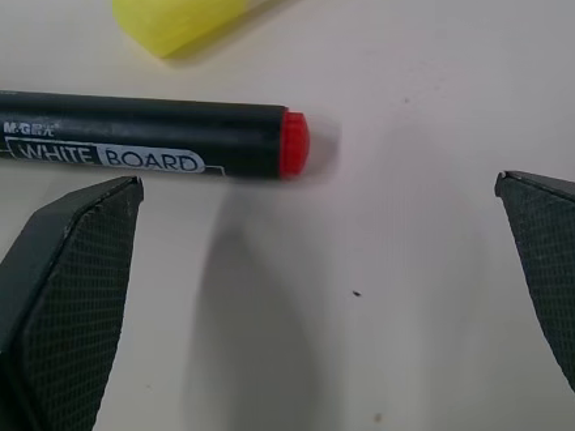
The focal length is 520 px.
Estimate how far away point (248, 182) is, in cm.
12.8
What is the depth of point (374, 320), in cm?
10.7
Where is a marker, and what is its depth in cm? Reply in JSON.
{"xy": [110, 133], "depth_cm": 12.2}
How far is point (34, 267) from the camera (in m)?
0.06
